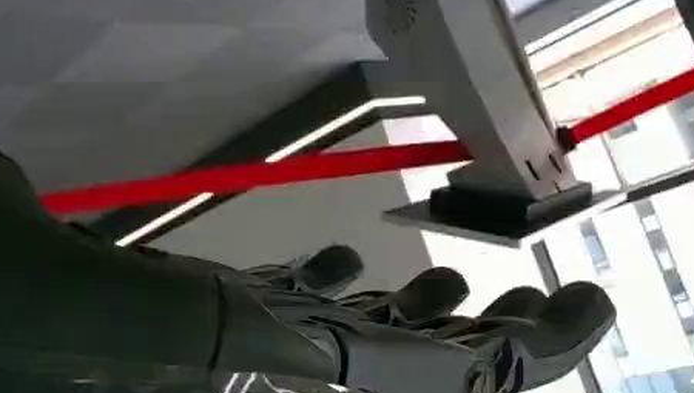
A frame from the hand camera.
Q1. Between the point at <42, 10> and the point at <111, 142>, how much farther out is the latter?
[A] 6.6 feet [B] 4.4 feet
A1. B

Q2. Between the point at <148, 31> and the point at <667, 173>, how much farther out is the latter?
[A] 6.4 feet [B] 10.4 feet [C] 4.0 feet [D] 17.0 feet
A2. C

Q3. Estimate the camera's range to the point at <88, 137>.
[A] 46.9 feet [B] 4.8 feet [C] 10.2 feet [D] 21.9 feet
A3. C

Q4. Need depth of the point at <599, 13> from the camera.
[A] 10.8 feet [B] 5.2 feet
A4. A

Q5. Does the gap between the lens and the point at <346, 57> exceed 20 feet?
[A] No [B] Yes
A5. A

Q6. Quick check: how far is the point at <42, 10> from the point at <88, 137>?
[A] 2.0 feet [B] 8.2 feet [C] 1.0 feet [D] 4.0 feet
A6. D

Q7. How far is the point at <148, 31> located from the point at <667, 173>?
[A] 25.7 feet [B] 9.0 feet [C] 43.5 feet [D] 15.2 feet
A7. B

